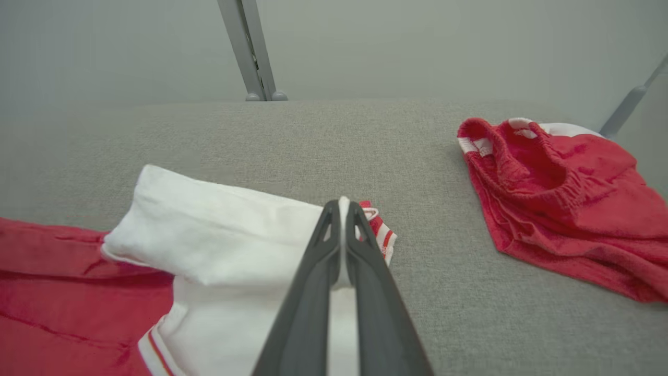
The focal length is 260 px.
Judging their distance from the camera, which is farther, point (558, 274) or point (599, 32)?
point (599, 32)

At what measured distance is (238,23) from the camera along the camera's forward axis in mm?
553

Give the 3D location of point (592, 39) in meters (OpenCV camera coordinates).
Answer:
(0.584, -0.340, 0.547)

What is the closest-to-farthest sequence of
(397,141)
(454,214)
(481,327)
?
(481,327) → (454,214) → (397,141)

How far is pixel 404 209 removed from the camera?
0.222 metres

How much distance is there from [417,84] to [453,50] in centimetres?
10.4

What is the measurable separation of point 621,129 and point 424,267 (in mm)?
923

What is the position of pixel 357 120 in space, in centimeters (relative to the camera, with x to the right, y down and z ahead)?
(2.9, -8.6, 32.4)

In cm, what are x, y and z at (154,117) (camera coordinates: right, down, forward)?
(-25.5, -10.1, 35.7)

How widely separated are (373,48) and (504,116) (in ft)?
1.198

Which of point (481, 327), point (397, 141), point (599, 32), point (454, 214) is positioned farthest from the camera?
point (599, 32)

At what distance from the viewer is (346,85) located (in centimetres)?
65.1

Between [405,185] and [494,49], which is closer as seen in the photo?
[405,185]

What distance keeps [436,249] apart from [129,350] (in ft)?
0.720

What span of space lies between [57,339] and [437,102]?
447mm

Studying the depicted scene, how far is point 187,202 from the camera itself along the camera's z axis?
0.435ft

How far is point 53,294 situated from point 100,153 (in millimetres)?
186

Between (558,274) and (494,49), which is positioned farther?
(494,49)

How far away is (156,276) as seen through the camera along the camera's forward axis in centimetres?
18.7

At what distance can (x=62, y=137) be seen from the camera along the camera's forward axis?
0.339 meters

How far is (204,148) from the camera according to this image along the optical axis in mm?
292

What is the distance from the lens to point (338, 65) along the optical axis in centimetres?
61.4

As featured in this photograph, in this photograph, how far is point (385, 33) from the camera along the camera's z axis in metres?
0.560
